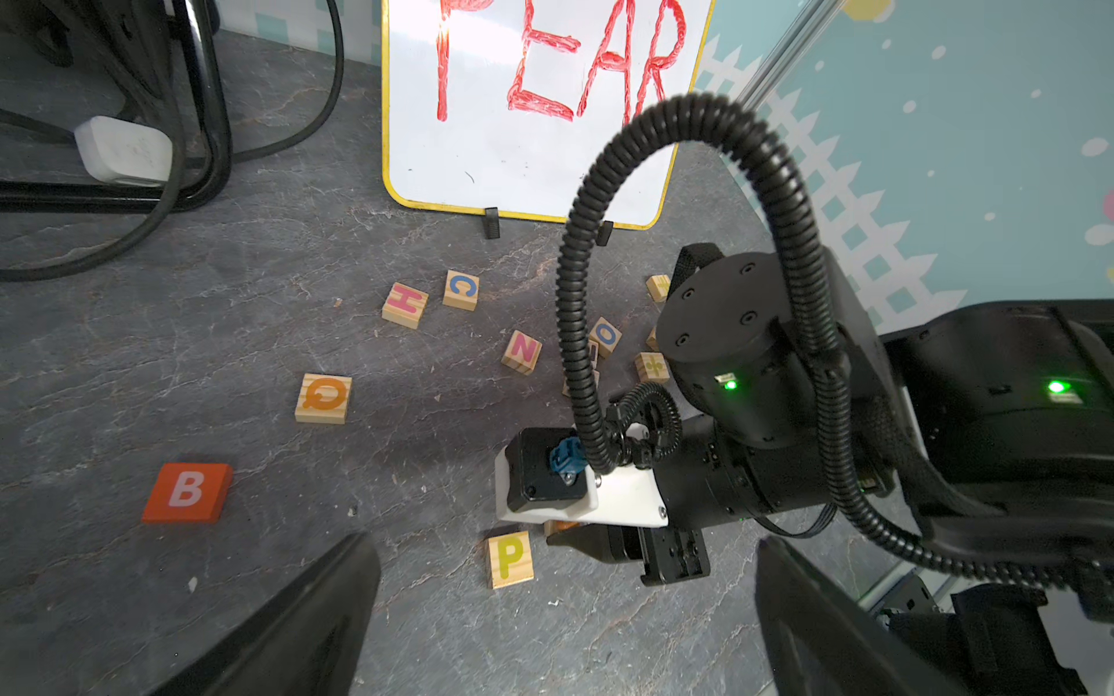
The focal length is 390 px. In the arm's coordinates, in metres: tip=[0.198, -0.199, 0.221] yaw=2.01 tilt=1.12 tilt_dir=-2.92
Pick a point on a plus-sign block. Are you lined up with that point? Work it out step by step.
Plus-sign block: at (651, 366)
Where the gripper would land if lowered straight down: (426, 600)
Gap right in the image ≈ 0.195 m
Gap up in the image ≈ 0.203 m
Image right, in the arm's axes = (cos(yaw), sin(yaw)) = (cos(2.01), sin(2.01)) = (-0.425, 0.905)
Image up, in the arm's axes = (-sin(yaw), cos(yaw)) = (-0.905, -0.425)
Move = gap right · image right + gap up · image up = 0.195 · (-0.425, 0.905) + 0.203 · (-0.905, -0.425) = (-0.267, 0.090) m
Goal = tip + move = (0.198, -0.199) + (-0.267, 0.090) = (-0.069, -0.109) m
Length of the move = √((-0.267)² + 0.090²) = 0.282 m
Lined up (within 0.02 m)? 0.282 ≥ 0.02, so no
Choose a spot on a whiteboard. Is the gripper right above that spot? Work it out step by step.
Whiteboard: at (493, 138)
Where the gripper would land if lowered straight down: (426, 600)
Gap right in the image ≈ -0.017 m, after correcting for the viewing angle (in raw pixels, the point is right of the landing spot)
Gap up in the image ≈ 0.359 m
Image right, in the arm's axes = (cos(yaw), sin(yaw)) = (cos(2.01), sin(2.01)) = (-0.425, 0.905)
Image up, in the arm's axes = (-sin(yaw), cos(yaw)) = (-0.905, -0.425)
Move = gap right · image right + gap up · image up = -0.017 · (-0.425, 0.905) + 0.359 · (-0.905, -0.425) = (-0.318, -0.168) m
Goal = tip + move = (0.198, -0.199) + (-0.318, -0.168) = (-0.120, -0.367) m
Length of the move = √((-0.318)² + (-0.168)²) = 0.360 m
Lined up (within 0.02 m)? 0.360 ≥ 0.02, so no
